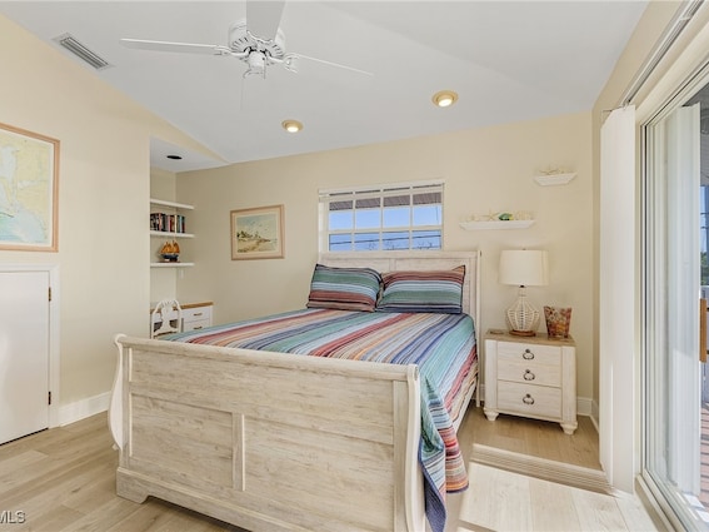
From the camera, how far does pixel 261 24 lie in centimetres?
172

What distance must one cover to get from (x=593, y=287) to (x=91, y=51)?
4164 mm

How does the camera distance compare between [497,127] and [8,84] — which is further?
[497,127]

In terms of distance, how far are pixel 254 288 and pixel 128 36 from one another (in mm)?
2520

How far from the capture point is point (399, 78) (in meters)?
2.77

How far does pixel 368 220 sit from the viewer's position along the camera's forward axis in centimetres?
381

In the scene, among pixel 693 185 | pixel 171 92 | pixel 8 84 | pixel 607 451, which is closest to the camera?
pixel 693 185

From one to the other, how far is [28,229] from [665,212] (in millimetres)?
3860

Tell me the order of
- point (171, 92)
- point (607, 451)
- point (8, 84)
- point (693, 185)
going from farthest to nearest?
point (171, 92), point (8, 84), point (607, 451), point (693, 185)

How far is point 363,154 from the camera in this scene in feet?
12.2

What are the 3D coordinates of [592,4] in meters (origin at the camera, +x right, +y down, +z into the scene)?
(1.21, -1.34, 1.97)

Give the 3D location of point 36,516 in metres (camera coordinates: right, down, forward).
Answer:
(-1.49, 1.17, 1.68)

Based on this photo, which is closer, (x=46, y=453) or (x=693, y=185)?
(x=693, y=185)

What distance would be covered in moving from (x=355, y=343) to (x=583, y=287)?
2.19 metres

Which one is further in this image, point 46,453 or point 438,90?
point 438,90

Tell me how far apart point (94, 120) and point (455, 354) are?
3264 mm

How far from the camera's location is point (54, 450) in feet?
7.61

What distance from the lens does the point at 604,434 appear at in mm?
2069

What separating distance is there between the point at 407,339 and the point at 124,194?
2807 millimetres

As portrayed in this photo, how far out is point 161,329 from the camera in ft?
12.0

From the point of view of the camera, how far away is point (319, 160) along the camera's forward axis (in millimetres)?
3902

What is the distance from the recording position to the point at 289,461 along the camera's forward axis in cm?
149

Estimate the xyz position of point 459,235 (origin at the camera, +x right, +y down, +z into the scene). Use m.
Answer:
(0.93, -0.27, 3.36)
